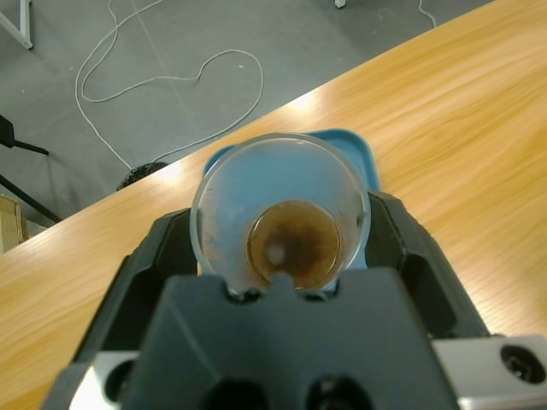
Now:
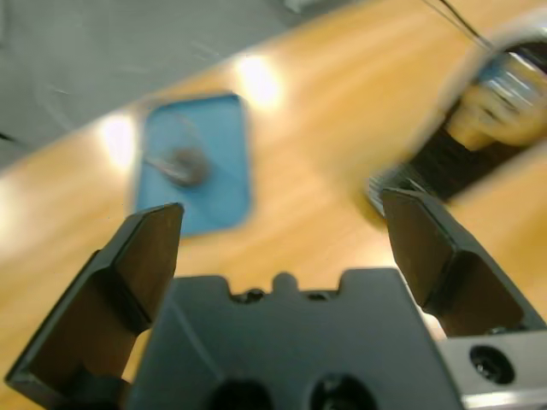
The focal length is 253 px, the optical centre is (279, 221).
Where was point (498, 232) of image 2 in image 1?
out of view
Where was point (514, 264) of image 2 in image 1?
out of view
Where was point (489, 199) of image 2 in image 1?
out of view
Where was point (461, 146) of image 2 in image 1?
out of view
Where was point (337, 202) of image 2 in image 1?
out of view
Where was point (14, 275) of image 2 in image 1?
out of view
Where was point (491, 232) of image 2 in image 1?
out of view
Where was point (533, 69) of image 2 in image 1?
out of view
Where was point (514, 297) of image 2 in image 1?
on the gripper
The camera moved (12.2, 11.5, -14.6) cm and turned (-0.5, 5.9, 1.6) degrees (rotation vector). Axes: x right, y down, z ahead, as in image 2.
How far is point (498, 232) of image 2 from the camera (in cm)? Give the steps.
In image 1: out of view, so can't triangulate
Depth ≈ 32.8 cm
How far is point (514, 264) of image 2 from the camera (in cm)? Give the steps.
In image 1: out of view, so can't triangulate
Depth ≈ 31.5 cm
